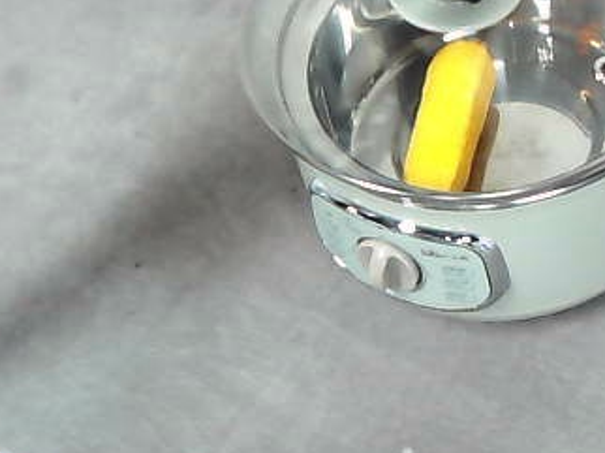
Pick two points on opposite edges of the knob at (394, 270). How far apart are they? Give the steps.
Physical size ≈ 3.7 cm
Endpoints: (358, 252), (417, 281)
Size in pixels = √((417 - 358)² + (281 - 252)²) = 66 px
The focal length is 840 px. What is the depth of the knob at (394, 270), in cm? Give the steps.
Depth = focal length × physical size / size in pixels = 840 × 3.7 / 66 = 47.1 cm
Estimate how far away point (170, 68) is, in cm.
68.1
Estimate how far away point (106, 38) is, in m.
0.71
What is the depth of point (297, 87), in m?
0.48
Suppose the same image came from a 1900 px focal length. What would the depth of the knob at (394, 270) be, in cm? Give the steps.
Depth = focal length × physical size / size in pixels = 1900 × 3.7 / 66 = 106.5 cm
